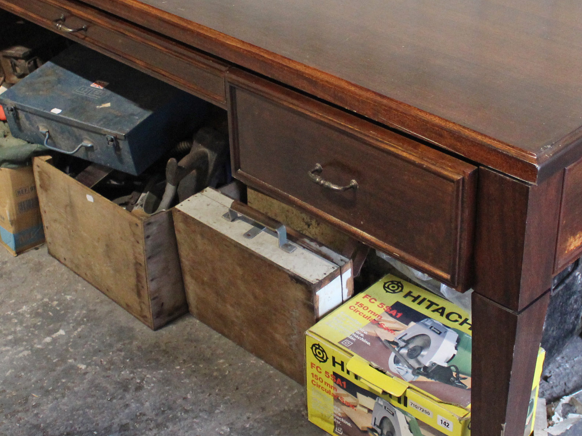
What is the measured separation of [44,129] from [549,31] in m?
1.19

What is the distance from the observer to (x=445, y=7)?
1.53 m

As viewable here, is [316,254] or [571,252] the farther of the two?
[316,254]

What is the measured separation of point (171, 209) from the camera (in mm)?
2015

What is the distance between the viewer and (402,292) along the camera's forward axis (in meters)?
1.88

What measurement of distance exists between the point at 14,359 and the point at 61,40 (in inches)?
36.2

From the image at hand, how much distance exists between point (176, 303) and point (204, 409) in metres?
0.31

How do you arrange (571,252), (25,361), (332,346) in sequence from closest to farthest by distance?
(571,252) → (332,346) → (25,361)

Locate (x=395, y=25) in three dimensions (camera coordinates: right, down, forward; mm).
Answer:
(166, -309, 1476)

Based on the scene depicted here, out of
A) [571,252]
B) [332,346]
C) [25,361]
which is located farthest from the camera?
[25,361]

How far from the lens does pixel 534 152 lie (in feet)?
3.70

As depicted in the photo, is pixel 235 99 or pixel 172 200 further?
pixel 172 200

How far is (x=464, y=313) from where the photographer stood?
1.81m

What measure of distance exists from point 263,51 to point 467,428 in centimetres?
70

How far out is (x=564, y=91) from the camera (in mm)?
1258

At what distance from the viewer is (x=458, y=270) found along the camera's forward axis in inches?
50.6

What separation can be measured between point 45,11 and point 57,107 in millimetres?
286

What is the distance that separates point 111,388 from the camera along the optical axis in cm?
198

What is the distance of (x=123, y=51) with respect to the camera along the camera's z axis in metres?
1.74

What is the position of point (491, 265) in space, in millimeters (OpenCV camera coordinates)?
(273, 64, 1263)

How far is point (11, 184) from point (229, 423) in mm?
839

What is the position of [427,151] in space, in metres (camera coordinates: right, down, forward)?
(0.18, -0.09, 1.24)
